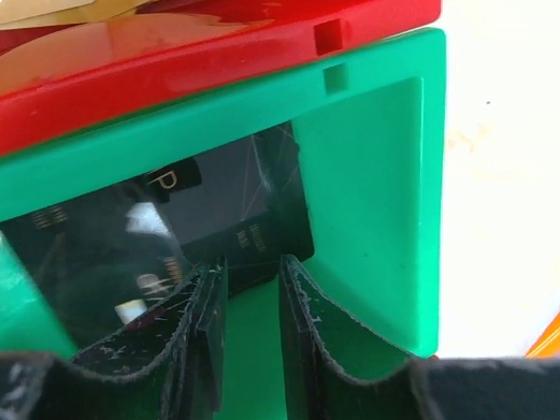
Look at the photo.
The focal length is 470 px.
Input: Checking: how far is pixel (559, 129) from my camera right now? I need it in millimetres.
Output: 300 mm.
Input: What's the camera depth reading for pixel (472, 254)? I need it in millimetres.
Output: 308 mm.
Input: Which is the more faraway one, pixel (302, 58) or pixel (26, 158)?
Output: Pixel (302, 58).
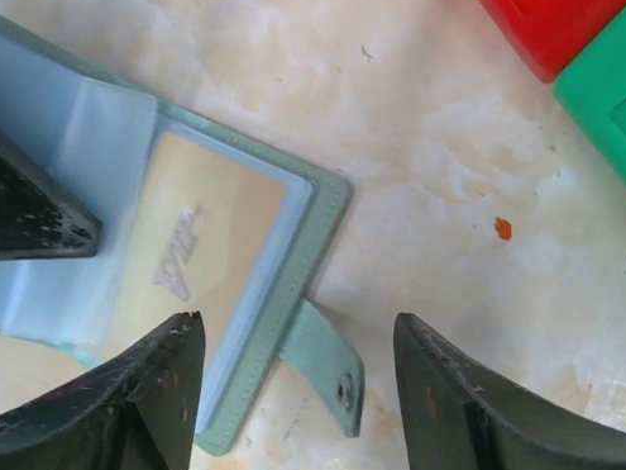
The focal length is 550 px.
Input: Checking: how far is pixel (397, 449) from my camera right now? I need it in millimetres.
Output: 172 mm.
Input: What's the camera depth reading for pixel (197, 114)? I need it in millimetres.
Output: 203 mm.
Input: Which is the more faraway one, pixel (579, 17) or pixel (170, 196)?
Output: Pixel (170, 196).
